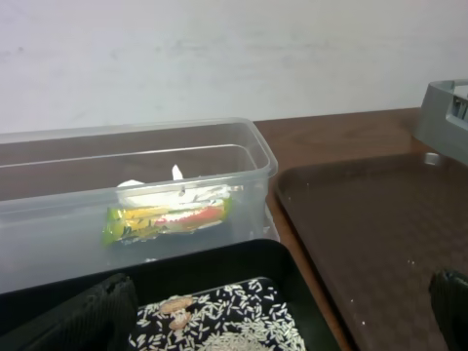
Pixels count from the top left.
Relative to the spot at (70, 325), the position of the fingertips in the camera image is higher.
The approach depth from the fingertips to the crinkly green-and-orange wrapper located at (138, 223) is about 14.4 cm.
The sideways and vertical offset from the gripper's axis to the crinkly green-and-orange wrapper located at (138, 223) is 11.7 cm left and 7.7 cm down.
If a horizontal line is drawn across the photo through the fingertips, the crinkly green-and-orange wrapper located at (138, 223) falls above it.
